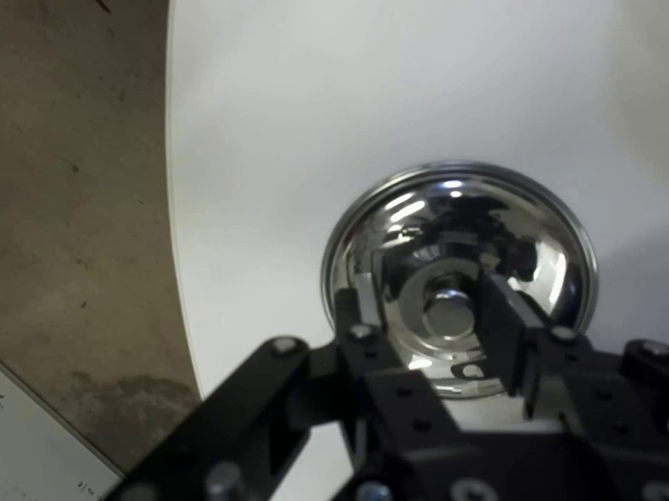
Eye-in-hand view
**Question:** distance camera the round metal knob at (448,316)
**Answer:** 174 mm

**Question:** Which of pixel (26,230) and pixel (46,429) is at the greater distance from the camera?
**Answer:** Pixel (46,429)

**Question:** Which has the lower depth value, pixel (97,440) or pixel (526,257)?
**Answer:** Pixel (526,257)

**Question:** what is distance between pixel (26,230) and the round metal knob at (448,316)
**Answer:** 1271 mm

